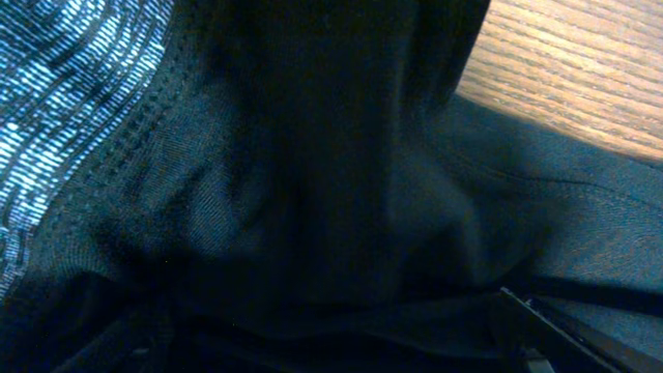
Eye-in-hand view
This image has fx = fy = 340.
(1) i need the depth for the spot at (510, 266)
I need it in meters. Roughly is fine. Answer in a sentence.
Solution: The spot at (510, 266) is at a depth of 0.12 meters.
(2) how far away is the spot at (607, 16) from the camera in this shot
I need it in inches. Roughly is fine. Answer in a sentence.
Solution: Measured from the camera, the spot at (607, 16) is 6 inches away.
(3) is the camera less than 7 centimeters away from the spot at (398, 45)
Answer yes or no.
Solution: no
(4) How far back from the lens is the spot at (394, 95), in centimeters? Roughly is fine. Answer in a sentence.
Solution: Looking through the camera, the spot at (394, 95) is about 11 centimeters away.
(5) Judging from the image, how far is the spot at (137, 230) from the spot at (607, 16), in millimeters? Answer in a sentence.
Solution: distance from the spot at (137, 230) to the spot at (607, 16) is roughly 198 millimeters
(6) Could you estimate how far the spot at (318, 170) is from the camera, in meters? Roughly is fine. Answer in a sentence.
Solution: The range from the camera to the spot at (318, 170) is 0.11 meters.
